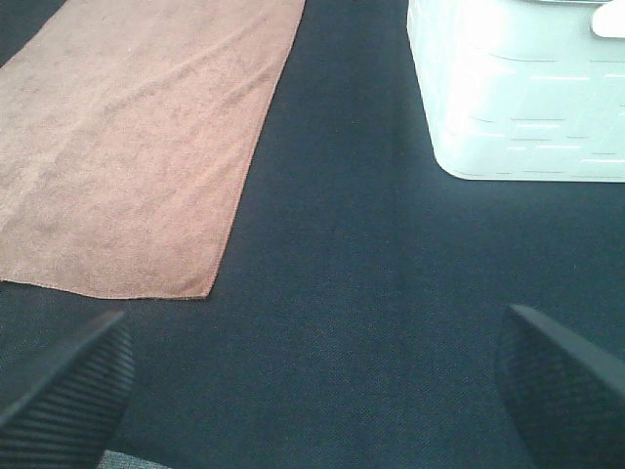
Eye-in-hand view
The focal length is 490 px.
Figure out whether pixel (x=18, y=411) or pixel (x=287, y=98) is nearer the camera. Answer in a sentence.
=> Pixel (x=18, y=411) is closest.
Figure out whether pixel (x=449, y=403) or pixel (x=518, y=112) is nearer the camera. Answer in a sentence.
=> Pixel (x=449, y=403) is closest.
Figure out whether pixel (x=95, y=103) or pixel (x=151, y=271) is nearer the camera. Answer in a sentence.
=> Pixel (x=151, y=271) is closest.
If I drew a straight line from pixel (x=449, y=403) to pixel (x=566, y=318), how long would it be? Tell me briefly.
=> About 12.0 centimetres apart.
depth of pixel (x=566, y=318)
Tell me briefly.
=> Close to 38.1 centimetres.
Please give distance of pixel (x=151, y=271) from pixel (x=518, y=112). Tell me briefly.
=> Close to 32.4 centimetres.
